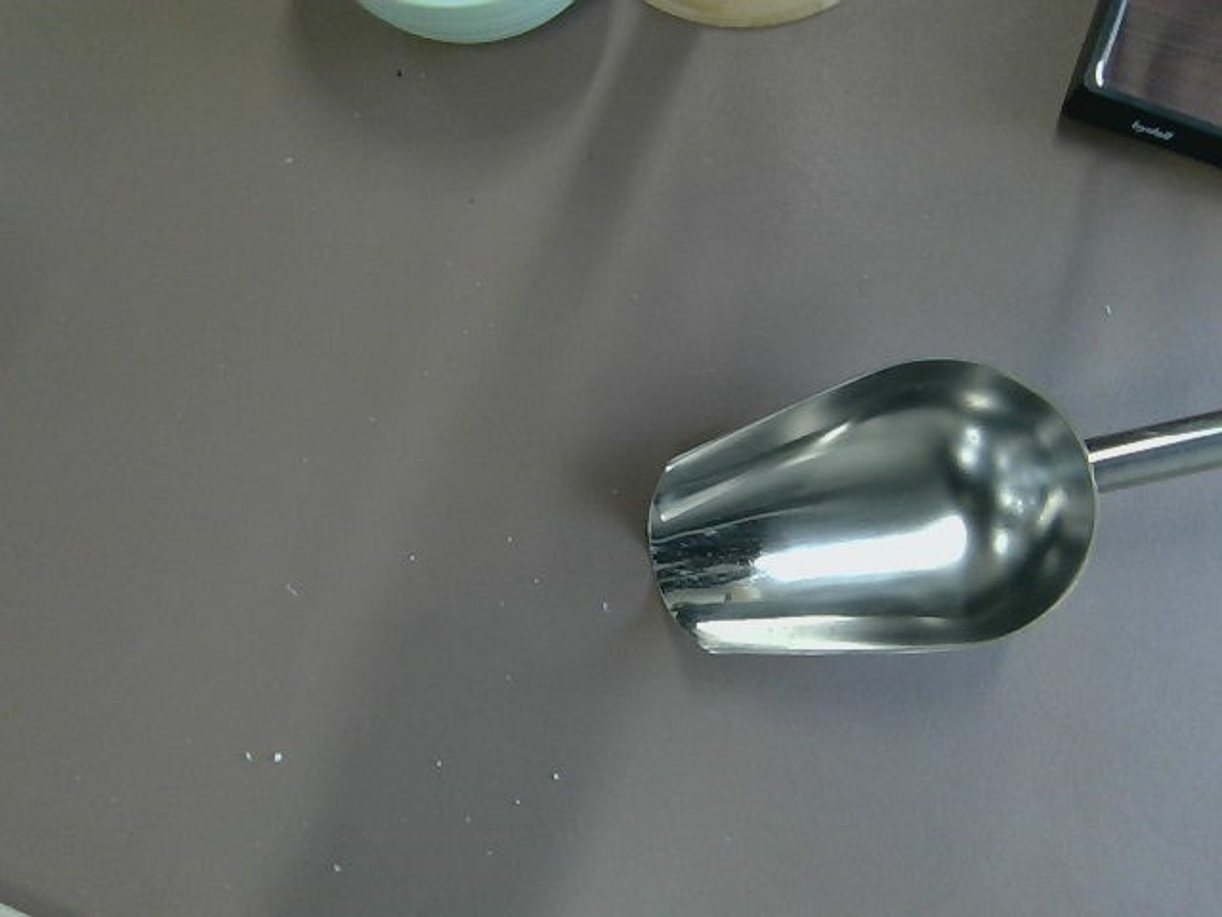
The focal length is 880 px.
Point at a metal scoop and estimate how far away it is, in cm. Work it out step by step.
Location: (879, 507)
Edge pixels: (932, 359), (938, 648)
Span in pixels = √((938 - 932)² + (648 - 359)²) = 289 px
Actual span ≈ 9.7 cm
Depth = focal length · actual span / span in pixels = 880 · 9.7 / 289 = 29.5 cm
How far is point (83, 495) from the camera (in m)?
0.343
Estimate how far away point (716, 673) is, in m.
0.325
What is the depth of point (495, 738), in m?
0.323
